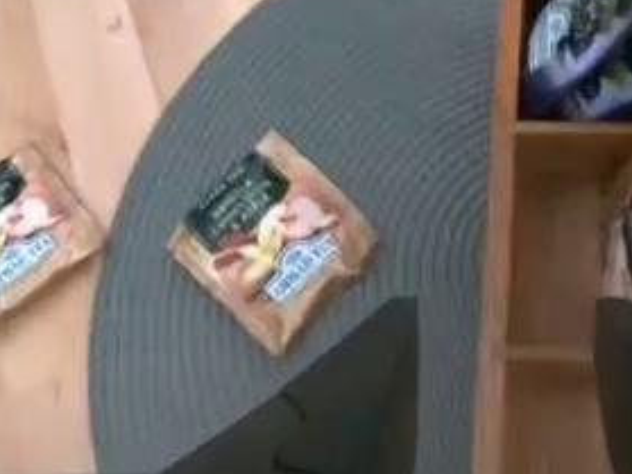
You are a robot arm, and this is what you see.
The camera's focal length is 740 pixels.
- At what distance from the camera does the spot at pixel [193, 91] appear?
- 34.6 cm.
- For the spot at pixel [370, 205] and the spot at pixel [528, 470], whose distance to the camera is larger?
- The spot at pixel [370, 205].
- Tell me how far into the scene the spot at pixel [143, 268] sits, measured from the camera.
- 32.1 cm.
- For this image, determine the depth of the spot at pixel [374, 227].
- 29.6 cm.
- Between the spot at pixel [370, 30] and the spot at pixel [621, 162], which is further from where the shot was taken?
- The spot at pixel [370, 30].
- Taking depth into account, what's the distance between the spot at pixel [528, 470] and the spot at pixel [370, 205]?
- 12.1 cm.
